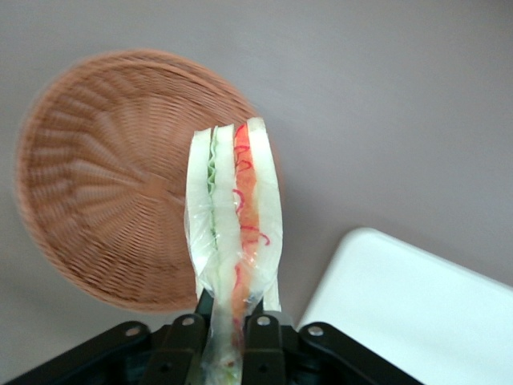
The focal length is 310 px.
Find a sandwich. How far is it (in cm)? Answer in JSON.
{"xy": [232, 217], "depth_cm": 13.9}
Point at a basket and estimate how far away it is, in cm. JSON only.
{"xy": [111, 180], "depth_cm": 38.1}
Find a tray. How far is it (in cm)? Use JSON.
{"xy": [409, 308], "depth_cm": 42.3}
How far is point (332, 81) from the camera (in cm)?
36.6
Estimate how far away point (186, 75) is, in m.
0.312
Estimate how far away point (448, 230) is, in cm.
40.2
